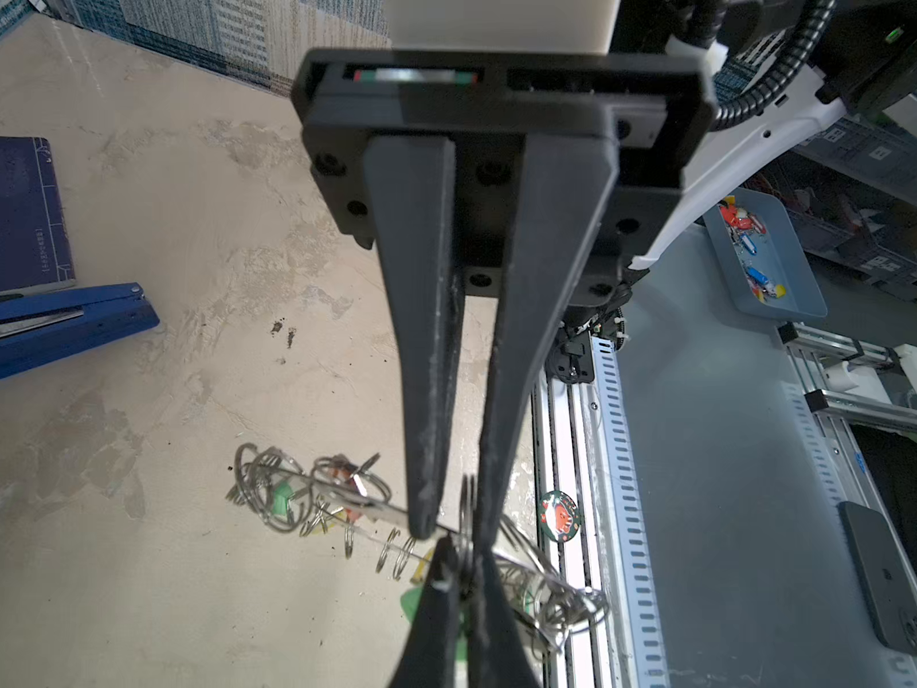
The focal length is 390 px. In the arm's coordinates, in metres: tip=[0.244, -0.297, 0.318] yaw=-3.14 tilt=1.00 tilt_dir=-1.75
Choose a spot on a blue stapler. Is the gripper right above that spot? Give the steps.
Blue stapler: pixel (39, 333)
Where the gripper would land: (456, 555)
Error right in the picture: about -0.289 m
Error up in the picture: about 0.158 m
Picture right, in the arm's axes = (cos(yaw), sin(yaw)) = (cos(-3.14), sin(-3.14)) = (-1.000, -0.002)
Picture up, in the arm's axes = (-sin(yaw), cos(yaw)) = (0.002, -1.000)
Move = error right * picture right + error up * picture up = -0.289 * (-1.000, -0.002) + 0.158 * (0.002, -1.000) = (0.289, -0.157) m
Goal = tip + move = (0.244, -0.297) + (0.289, -0.157) = (0.533, -0.454) m
Length of the move = sqrt(0.289^2 + (-0.157)^2) = 0.329 m
Lined up (within 0.02 m)? 0.329 >= 0.02, so no
